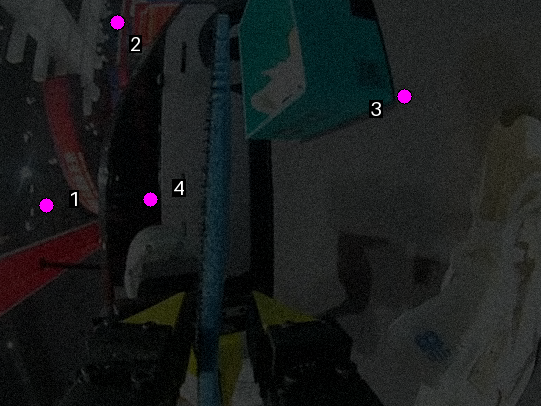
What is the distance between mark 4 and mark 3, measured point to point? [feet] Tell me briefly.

Somewhere around 8.2 feet.

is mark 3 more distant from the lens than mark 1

no

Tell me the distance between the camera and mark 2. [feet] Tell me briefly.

17.3 feet from the camera.

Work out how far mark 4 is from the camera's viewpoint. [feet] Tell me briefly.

Around 8.3 feet.

